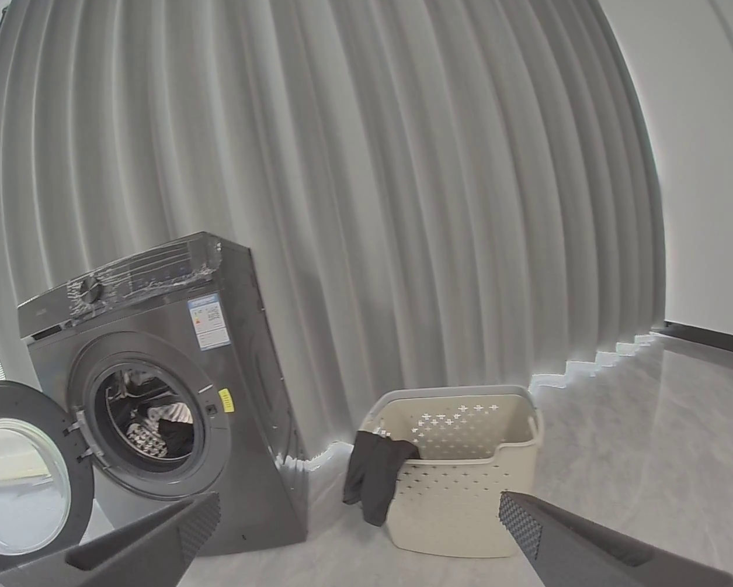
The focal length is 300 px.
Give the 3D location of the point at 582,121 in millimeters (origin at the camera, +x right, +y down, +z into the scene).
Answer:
(1057, -893, 1243)

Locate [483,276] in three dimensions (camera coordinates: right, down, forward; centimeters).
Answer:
(46.4, -7.6, 116.9)

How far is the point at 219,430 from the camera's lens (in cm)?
60.0

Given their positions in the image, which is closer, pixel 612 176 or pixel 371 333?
pixel 371 333

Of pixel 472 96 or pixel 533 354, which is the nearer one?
pixel 472 96

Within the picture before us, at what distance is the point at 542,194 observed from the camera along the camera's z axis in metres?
1.219

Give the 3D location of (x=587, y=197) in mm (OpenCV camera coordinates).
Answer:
(1037, -487, 1241)

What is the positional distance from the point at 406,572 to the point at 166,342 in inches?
30.10

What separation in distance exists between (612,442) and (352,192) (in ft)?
4.138

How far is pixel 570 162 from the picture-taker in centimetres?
123.5

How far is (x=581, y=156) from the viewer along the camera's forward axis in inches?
48.08

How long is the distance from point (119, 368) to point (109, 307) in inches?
5.60

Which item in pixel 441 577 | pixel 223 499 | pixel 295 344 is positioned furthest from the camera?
pixel 295 344

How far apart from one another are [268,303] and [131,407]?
0.589m

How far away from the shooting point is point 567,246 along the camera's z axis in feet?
4.204

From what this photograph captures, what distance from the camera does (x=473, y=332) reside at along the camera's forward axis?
1205mm

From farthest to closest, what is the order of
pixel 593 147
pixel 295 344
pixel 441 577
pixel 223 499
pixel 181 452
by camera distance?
pixel 593 147 → pixel 295 344 → pixel 181 452 → pixel 223 499 → pixel 441 577

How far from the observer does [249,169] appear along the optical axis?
978mm

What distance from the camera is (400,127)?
1065 millimetres

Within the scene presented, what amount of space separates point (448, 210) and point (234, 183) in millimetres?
778

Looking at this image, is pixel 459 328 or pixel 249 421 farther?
pixel 459 328

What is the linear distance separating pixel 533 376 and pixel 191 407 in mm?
1430

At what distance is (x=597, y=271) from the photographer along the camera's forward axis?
1277mm
